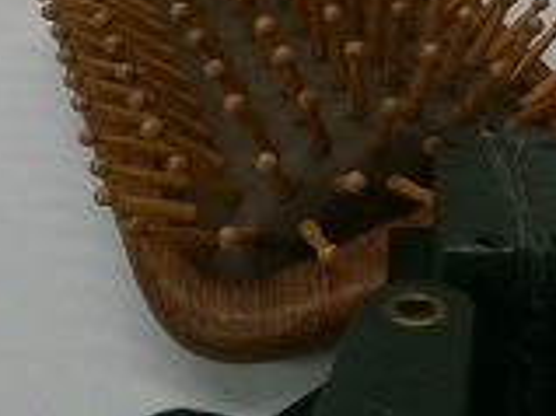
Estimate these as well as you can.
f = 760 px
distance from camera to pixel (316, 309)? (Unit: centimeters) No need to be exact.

Roughly 10 cm.

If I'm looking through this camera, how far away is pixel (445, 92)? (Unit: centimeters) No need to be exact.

Pixel (445, 92) sits about 12 cm away.

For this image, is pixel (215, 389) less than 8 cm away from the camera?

no

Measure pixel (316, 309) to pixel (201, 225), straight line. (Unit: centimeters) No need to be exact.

I'd say 2 cm.

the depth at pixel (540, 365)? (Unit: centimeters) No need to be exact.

Maybe 8 cm.

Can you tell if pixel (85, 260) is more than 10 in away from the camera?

no

